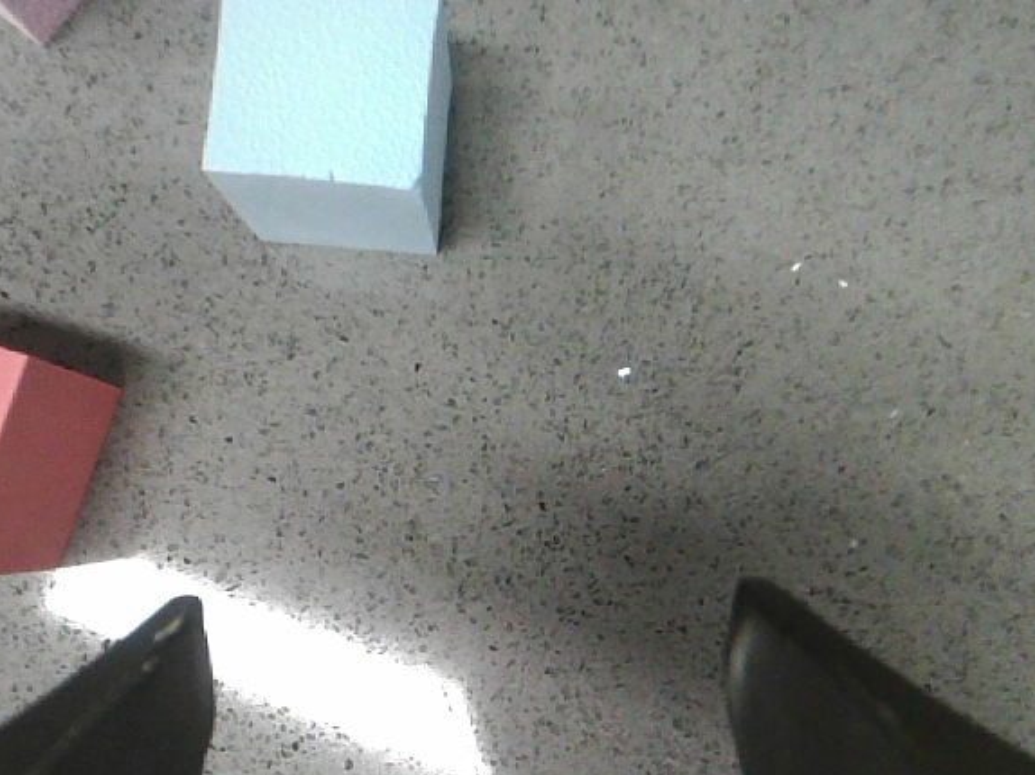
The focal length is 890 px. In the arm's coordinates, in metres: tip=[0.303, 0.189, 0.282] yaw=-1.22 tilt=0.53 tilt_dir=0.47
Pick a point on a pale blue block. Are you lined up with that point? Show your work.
Pale blue block: at (330, 89)
Where the gripper would land: (523, 597)
Error right in the image: about -0.044 m
Error up in the image: about 0.135 m
Image right, in the arm's axes = (cos(yaw), sin(yaw)) = (cos(-1.22), sin(-1.22)) = (0.344, -0.939)
Image up, in the arm's axes = (-sin(yaw), cos(yaw)) = (0.939, 0.344)
Move = error right * image right + error up * image up = -0.044 * (0.344, -0.939) + 0.135 * (0.939, 0.344) = (0.112, 0.088) m
New position = tip + move = (0.303, 0.189) + (0.112, 0.088) = (0.415, 0.277) m
Length of the move = sqrt(0.112^2 + 0.088^2) = 0.142 m
Lined up (within 0.02 m)? 0.142 >= 0.02, so no
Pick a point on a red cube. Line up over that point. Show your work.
Red cube: at (0, 431)
Where the gripper would land: (523, 597)
Error right in the image: about -0.134 m
Error up in the image: about 0.048 m
Image right, in the arm's axes = (cos(yaw), sin(yaw)) = (cos(-1.22), sin(-1.22)) = (0.344, -0.939)
Image up, in the arm's axes = (-sin(yaw), cos(yaw)) = (0.939, 0.344)
Move = error right * image right + error up * image up = -0.134 * (0.344, -0.939) + 0.048 * (0.939, 0.344) = (-0.001, 0.142) m
New position = tip + move = (0.303, 0.189) + (-0.001, 0.142) = (0.302, 0.331) m
Length of the move = sqrt((-0.001)^2 + 0.142^2) = 0.142 m
Lined up before the move (within 0.02 m)? 0.142 >= 0.02, so no
